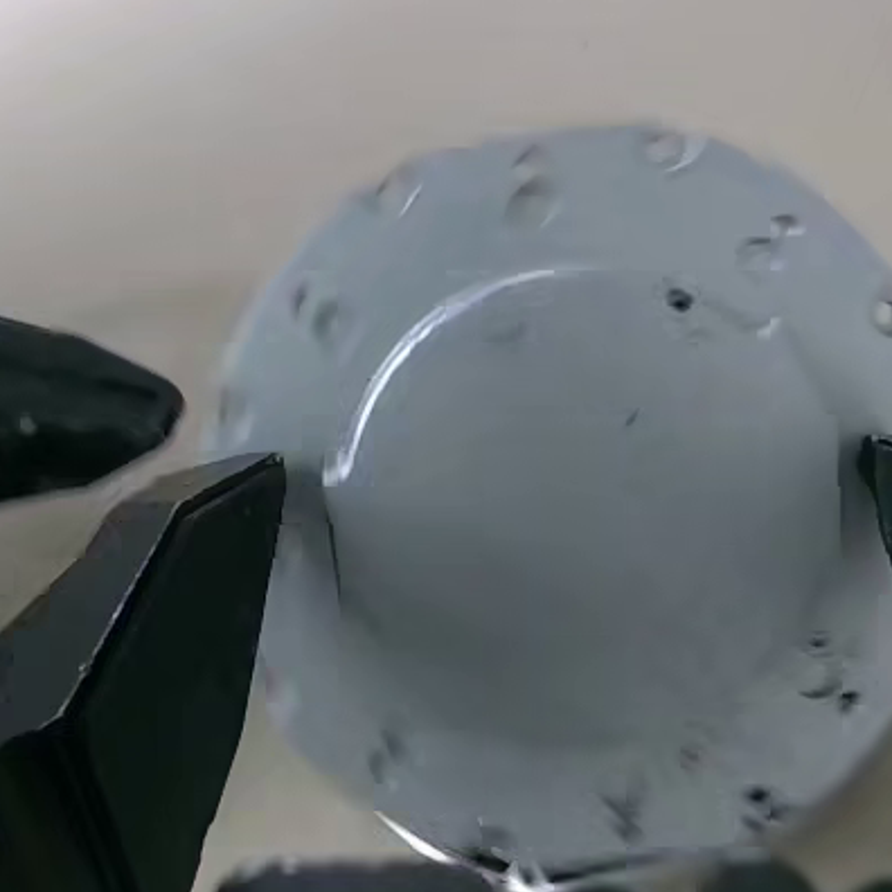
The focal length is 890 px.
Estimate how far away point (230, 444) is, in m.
0.101
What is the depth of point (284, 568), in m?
0.100
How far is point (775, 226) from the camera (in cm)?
9.9
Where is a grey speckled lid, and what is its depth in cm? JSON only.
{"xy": [598, 399], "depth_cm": 9.8}
